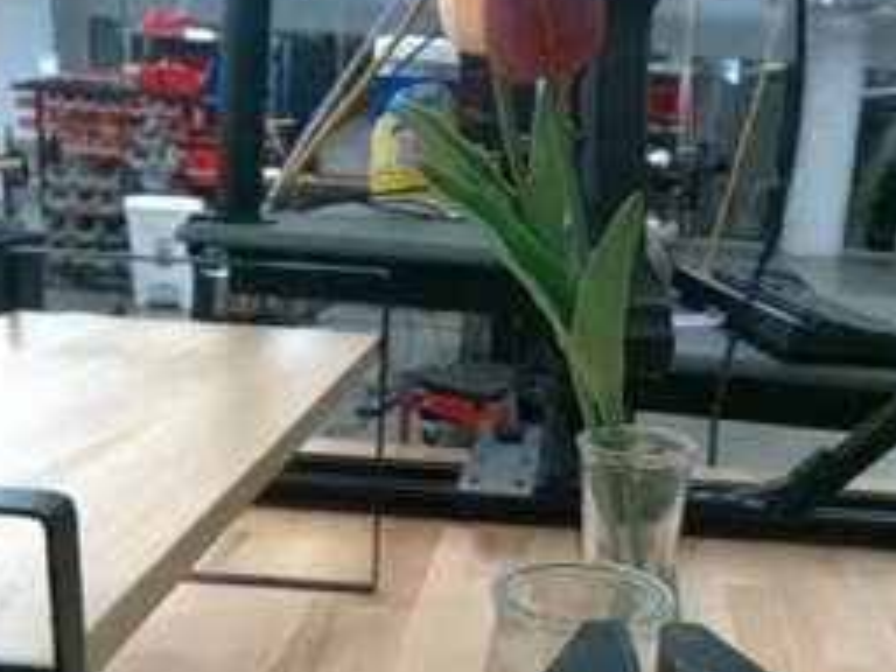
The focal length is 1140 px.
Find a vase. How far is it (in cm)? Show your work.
Pixel: (642, 474)
Edge pixels: (584, 493), (684, 510)
Apparent size = sqrt((684 - 584)^2 + (510 - 493)^2) = 101 px
Real size ≈ 4.1 cm
Depth = focal length * real size / apparent size = 1140 * 4.1 / 101 = 46.3 cm
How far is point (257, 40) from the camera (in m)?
1.003
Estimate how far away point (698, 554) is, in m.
0.782
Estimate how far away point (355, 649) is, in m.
0.585
